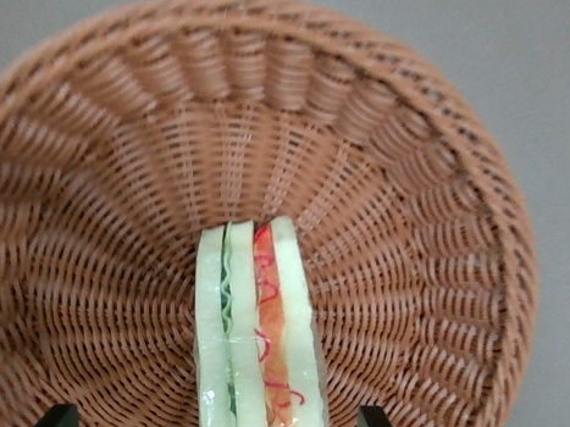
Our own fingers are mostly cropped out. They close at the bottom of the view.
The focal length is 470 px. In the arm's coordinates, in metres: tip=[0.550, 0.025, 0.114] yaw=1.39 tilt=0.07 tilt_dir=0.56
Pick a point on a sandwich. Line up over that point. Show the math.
Sandwich: pixel (260, 378)
Where the gripper would land: (223, 371)
Gap right in the picture: about 0.014 m
Gap up in the picture: about -0.001 m
Picture right, in the arm's axes = (cos(yaw), sin(yaw)) = (cos(1.39), sin(1.39)) = (0.180, 0.984)
Picture up, in the arm's axes = (-sin(yaw), cos(yaw)) = (-0.984, 0.180)
Move = gap right * picture right + gap up * picture up = 0.014 * (0.180, 0.984) + (-0.001) * (-0.984, 0.180) = (0.004, 0.014) m
Target = tip + move = (0.550, 0.025) + (0.004, 0.014) = (0.554, 0.039) m
Distance to move = sqrt(0.004^2 + 0.014^2) = 0.015 m
Lined up already (within 0.02 m)? 0.015 < 0.02, so yes
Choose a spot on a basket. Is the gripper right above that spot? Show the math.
Basket: pixel (84, 267)
Where the gripper would land: (223, 371)
Gap right in the picture: about -0.075 m
Gap up in the picture: about 0.030 m
Picture right, in the arm's axes = (cos(yaw), sin(yaw)) = (cos(1.39), sin(1.39)) = (0.180, 0.984)
Picture up, in the arm's axes = (-sin(yaw), cos(yaw)) = (-0.984, 0.180)
Move = gap right * picture right + gap up * picture up = -0.075 * (0.180, 0.984) + 0.030 * (-0.984, 0.180) = (-0.043, -0.068) m
Target = tip + move = (0.550, 0.025) + (-0.043, -0.068) = (0.507, -0.043) m
Distance to move = sqrt((-0.043)^2 + (-0.068)^2) = 0.080 m
Lined up (within 0.02 m)? 0.080 >= 0.02, so no
